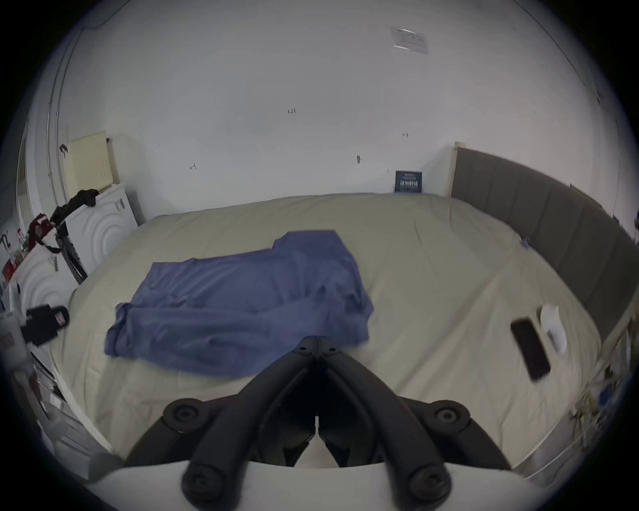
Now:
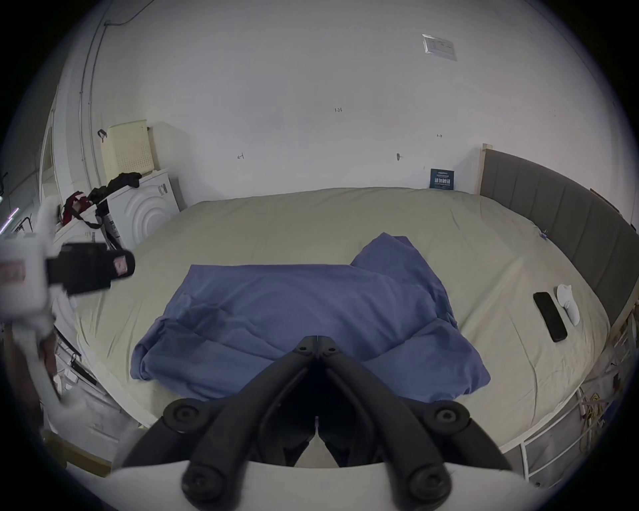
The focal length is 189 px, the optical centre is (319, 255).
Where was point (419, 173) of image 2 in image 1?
[382, 176]
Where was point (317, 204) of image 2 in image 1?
[262, 218]
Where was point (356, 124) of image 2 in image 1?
[312, 126]
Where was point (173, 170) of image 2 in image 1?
[130, 183]
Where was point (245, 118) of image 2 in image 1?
[197, 126]
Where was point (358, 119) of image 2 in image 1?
[314, 121]
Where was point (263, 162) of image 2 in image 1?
[215, 172]
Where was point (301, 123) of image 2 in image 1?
[252, 129]
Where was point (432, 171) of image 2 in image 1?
[398, 173]
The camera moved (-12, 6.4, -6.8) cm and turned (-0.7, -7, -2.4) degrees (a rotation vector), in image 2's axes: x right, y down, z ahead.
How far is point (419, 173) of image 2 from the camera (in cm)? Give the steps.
Match in image 1: (382, 176)
Lens distortion: too large to triangulate
Estimated depth ≈ 99.9 cm
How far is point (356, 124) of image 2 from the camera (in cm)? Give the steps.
Match in image 1: (312, 126)
Lens distortion: too large to triangulate
Estimated depth ≈ 89.2 cm
